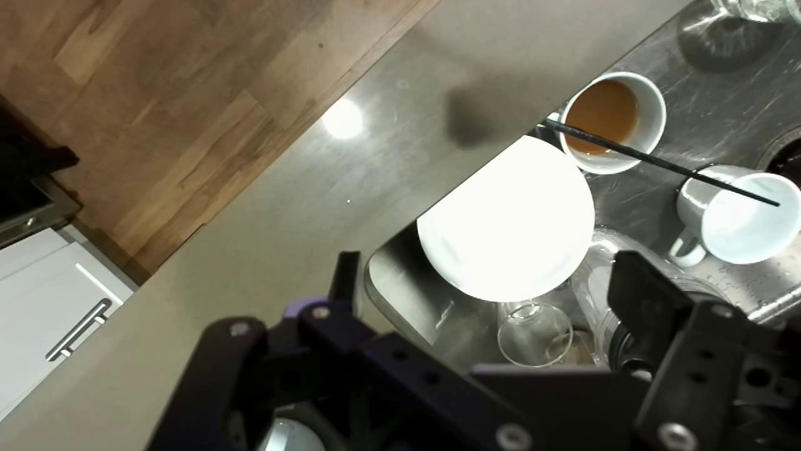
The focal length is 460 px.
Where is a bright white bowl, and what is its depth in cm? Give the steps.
Pixel: (506, 219)
Endpoints: (448, 282), (584, 177)
Apparent span = √((584 − 448)² + (282 − 177)²) = 172 px
Physical span ≈ 15.7 cm
Depth = focal length × physical span / apparent span = 460 × 15.7 / 172 = 42.0 cm
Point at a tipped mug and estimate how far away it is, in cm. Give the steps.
Pixel: (748, 219)
Endpoints: (734, 166), (734, 263)
Apparent span = 263 − 166 = 97 px
Physical span ≈ 9.3 cm
Depth = focal length × physical span / apparent span = 460 × 9.3 / 97 = 44.1 cm
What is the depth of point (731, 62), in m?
0.436
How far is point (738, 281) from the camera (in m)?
0.510
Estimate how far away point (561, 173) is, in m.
0.412
